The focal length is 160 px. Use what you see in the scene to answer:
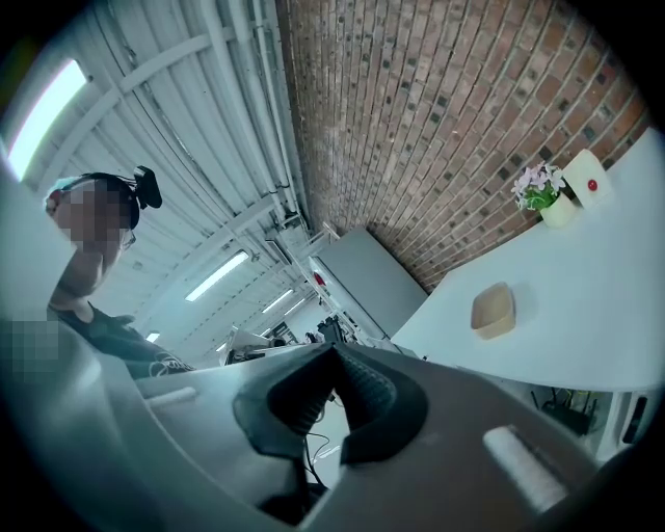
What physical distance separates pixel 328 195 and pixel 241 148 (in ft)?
3.529

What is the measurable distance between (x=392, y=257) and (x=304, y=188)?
57.20 inches

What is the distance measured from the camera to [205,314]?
2.954 meters

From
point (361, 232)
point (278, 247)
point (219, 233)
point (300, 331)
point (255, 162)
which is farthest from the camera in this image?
point (300, 331)

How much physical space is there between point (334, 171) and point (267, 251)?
2.345 m

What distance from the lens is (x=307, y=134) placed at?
3.586 ft

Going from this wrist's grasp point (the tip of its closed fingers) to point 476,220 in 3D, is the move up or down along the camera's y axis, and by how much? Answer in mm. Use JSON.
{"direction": "up", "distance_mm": 262}

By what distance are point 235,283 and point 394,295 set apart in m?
3.214

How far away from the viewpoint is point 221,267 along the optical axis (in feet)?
6.231

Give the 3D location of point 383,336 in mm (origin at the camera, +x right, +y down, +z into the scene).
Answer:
(355, 487, 1014)

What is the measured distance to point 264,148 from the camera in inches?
48.26

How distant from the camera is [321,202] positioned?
1783 millimetres

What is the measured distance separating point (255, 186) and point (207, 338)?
4293mm

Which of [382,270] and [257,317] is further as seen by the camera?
[257,317]

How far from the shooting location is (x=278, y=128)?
40.32 inches

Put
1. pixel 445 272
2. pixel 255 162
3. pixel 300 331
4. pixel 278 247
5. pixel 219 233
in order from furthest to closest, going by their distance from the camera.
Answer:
1. pixel 300 331
2. pixel 278 247
3. pixel 219 233
4. pixel 255 162
5. pixel 445 272

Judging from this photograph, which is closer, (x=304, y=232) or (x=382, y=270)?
(x=382, y=270)

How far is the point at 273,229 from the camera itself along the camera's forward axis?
8.264ft

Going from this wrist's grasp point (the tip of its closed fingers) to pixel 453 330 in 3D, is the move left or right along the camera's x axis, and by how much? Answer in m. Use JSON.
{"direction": "right", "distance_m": 0.417}

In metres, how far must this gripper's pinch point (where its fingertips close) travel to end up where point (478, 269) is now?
0.820

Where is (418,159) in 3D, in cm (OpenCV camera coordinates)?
(40.4, -50.9, 60.5)

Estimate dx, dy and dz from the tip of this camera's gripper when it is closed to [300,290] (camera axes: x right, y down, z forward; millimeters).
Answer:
(-887, 611, 4156)

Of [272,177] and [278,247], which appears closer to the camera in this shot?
[272,177]

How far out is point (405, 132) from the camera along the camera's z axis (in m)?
0.550

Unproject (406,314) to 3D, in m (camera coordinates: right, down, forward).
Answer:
(0.541, 0.351, 1.062)

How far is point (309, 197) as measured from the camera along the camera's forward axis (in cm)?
200.8

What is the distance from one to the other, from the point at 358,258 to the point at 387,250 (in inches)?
12.87
